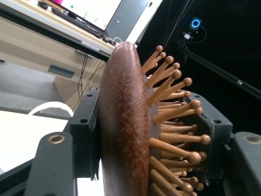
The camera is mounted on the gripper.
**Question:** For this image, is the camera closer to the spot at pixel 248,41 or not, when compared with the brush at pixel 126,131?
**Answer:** no

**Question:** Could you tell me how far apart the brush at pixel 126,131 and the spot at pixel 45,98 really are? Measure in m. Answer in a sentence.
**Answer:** Measured in 3D, the distance from the brush at pixel 126,131 to the spot at pixel 45,98 is 1.928 m.

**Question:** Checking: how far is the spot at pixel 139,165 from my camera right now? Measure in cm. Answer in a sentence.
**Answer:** The camera is separated from the spot at pixel 139,165 by 6.7 cm.

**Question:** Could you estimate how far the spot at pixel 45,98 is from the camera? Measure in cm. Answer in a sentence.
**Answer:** Relative to the camera, the spot at pixel 45,98 sits at a depth of 182.0 cm.

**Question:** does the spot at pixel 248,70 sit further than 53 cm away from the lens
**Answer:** yes

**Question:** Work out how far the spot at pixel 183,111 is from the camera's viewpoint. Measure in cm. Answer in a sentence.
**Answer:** Seen from the camera, the spot at pixel 183,111 lies at a depth of 8.8 cm.

